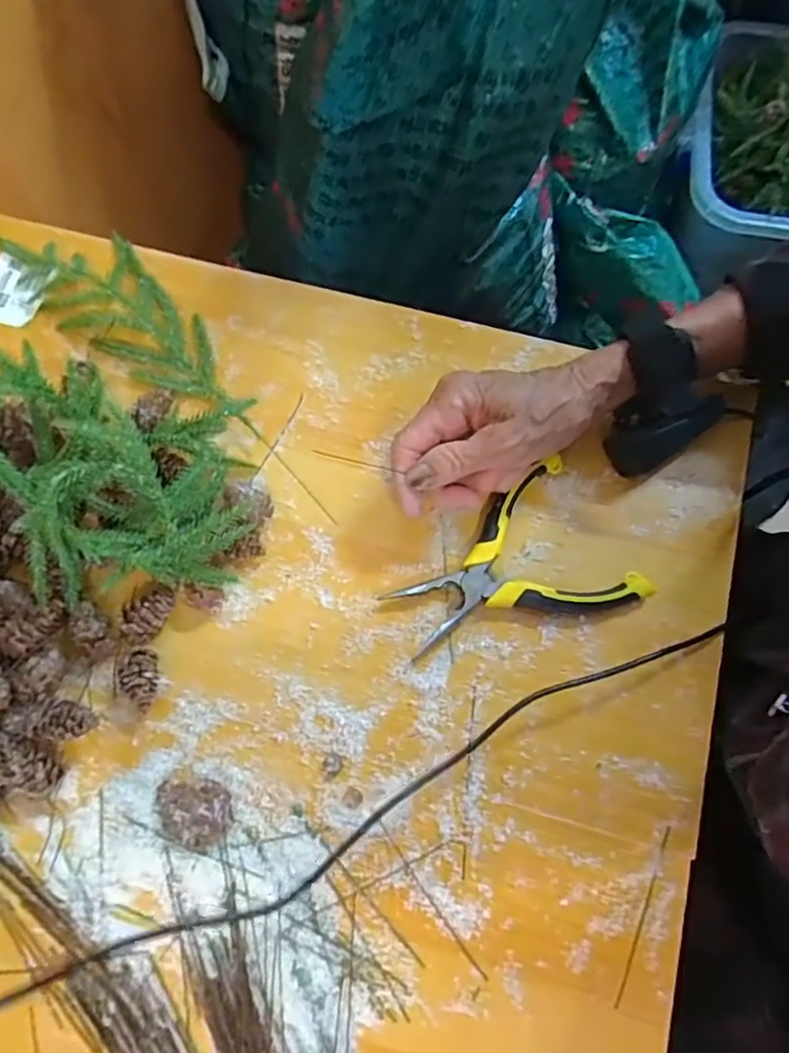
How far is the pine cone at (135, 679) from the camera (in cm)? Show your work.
Opposite edges: (140, 647), (141, 711)
Physical size parallel to the image plane ≈ 3.6 cm
Size in the image = √((141 − 140)² + (711 − 647)²) = 64 px
Focal length ≈ 620 px
Distance from the camera = focal length × physical size / size in the image = 620 × 3.6 / 64 = 34.9 cm
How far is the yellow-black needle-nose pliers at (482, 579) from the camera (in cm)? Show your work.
Opposite edges: (379, 600), (653, 589)
Physical size parallel to the image plane ≈ 16.5 cm
Size in the image = √((653 − 379)² + (600 − 589)²) = 274 px
Distance from the camera = focal length × physical size / size in the image = 620 × 16.5 / 274 = 37.3 cm
